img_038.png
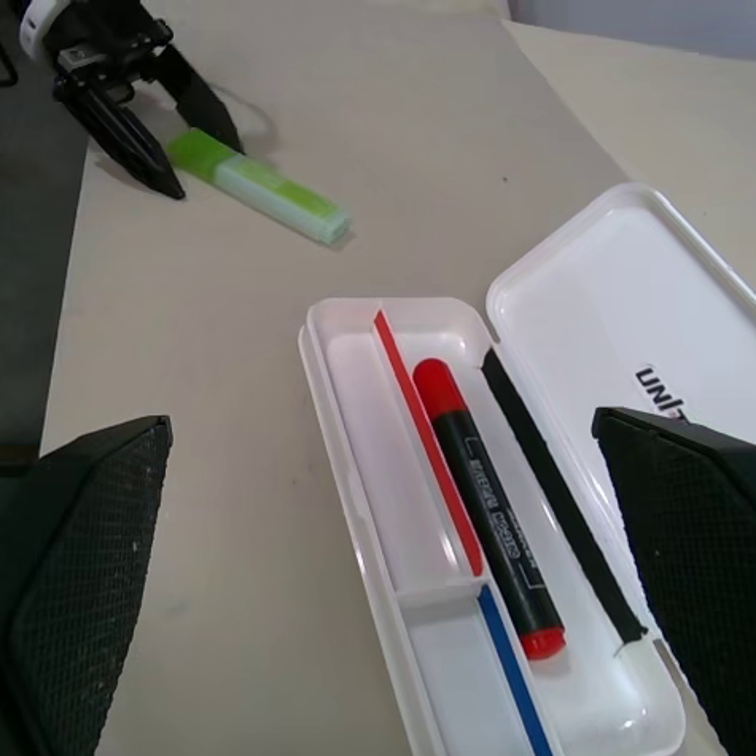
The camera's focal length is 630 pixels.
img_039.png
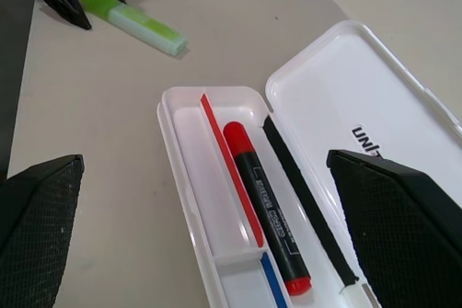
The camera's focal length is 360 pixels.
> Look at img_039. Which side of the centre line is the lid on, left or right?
Right
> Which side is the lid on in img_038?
Right
